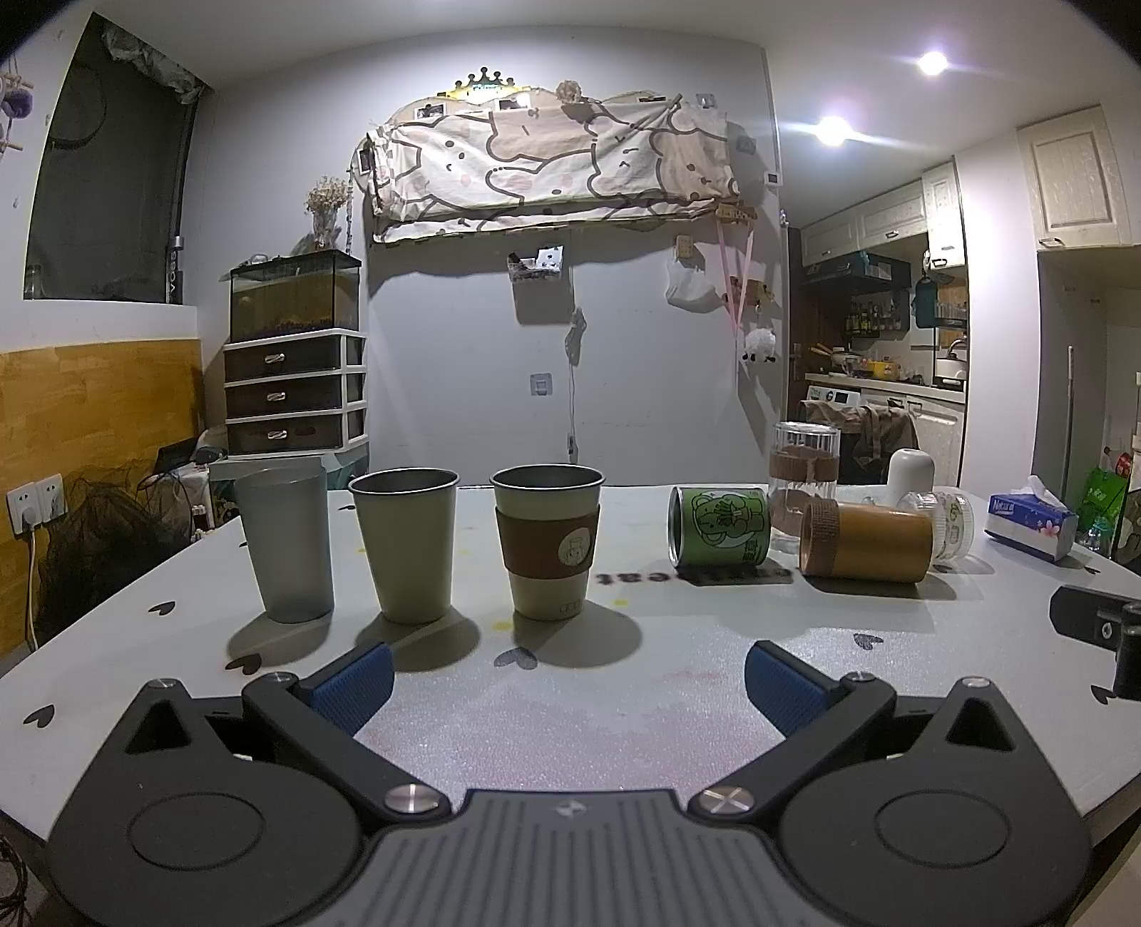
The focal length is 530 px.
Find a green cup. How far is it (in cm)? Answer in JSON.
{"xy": [719, 526], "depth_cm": 44.7}
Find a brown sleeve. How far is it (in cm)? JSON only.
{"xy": [548, 543], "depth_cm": 36.0}
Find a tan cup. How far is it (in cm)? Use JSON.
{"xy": [867, 539], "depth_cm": 40.9}
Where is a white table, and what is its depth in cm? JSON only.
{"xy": [571, 707], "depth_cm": 28.7}
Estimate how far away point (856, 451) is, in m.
1.343
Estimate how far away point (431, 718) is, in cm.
27.4
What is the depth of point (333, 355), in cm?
107.5
